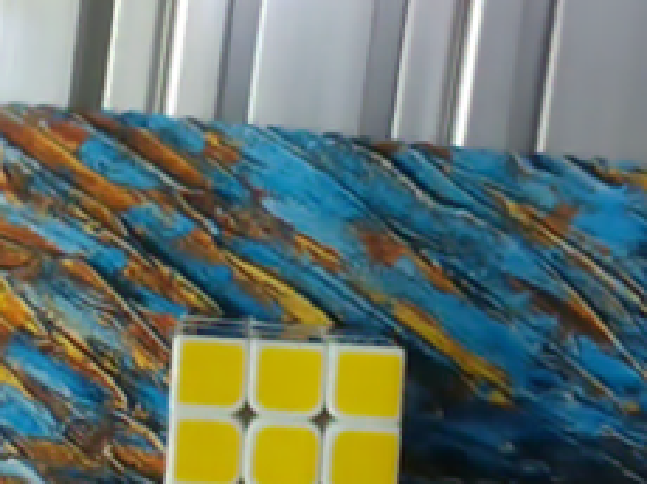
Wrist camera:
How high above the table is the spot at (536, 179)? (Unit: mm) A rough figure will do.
0 millimetres
